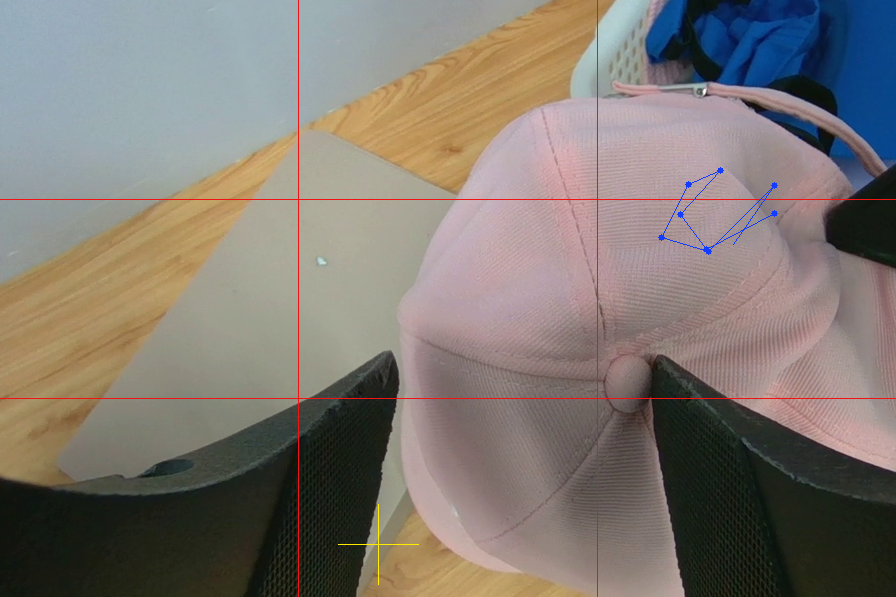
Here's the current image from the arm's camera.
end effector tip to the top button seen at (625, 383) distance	28 mm.
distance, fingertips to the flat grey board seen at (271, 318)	313 mm.
